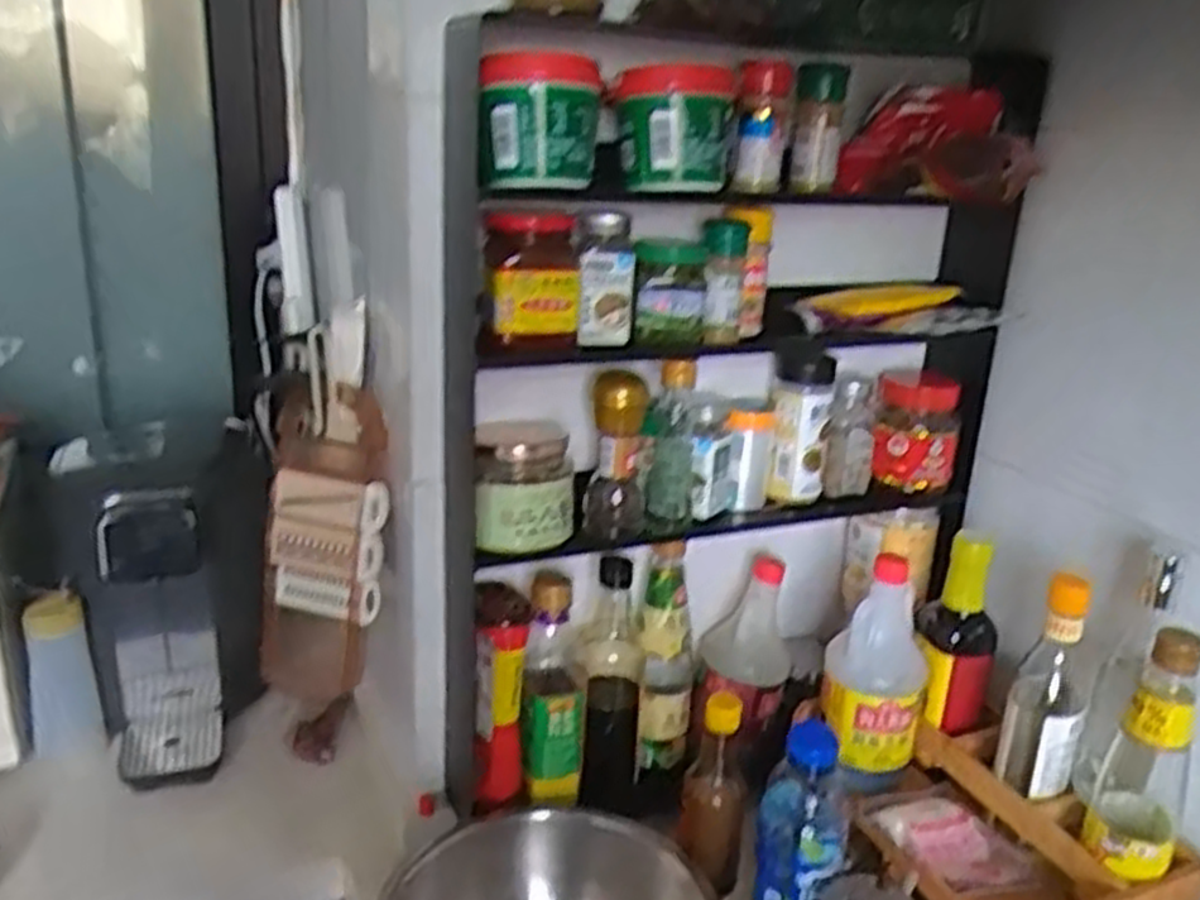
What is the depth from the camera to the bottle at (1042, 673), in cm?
80.1
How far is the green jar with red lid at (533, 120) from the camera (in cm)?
67.8
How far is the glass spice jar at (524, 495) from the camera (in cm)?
78.3
